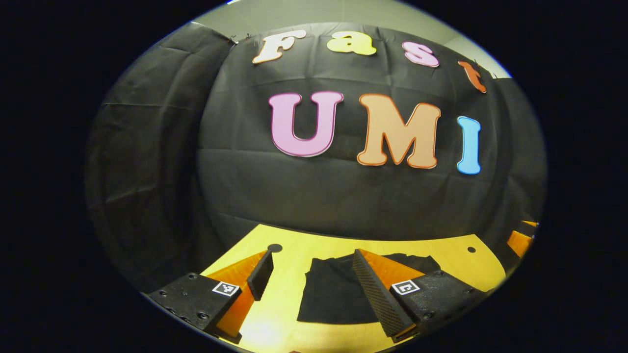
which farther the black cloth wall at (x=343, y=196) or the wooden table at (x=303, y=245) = black cloth wall
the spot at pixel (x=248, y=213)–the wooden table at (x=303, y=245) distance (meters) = 0.366
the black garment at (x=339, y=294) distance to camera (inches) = 10.3
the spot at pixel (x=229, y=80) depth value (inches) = 25.1
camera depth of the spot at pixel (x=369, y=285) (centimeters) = 8.6
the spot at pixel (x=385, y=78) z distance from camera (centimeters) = 47.1
